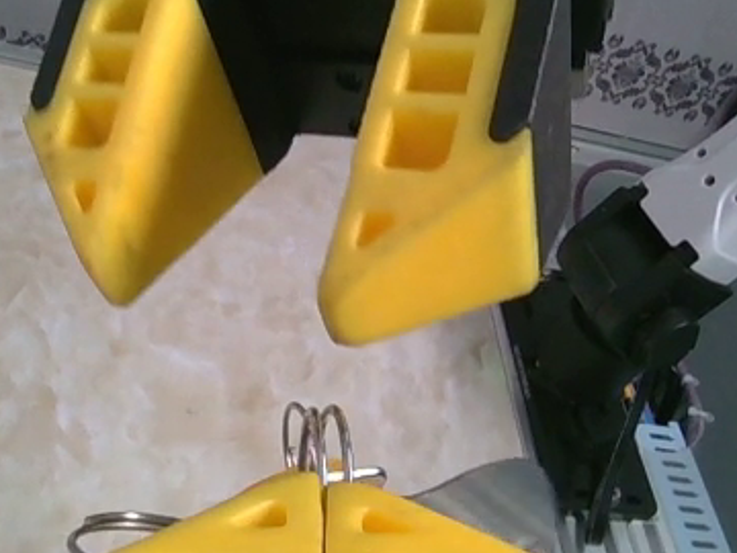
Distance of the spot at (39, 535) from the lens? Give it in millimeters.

387 millimeters

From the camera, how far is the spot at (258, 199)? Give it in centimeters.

59.2 centimeters

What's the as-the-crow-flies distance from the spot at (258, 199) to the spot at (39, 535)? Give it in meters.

0.285 meters

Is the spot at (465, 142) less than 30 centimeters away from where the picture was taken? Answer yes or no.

Yes

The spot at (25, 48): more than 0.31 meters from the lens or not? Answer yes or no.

Yes

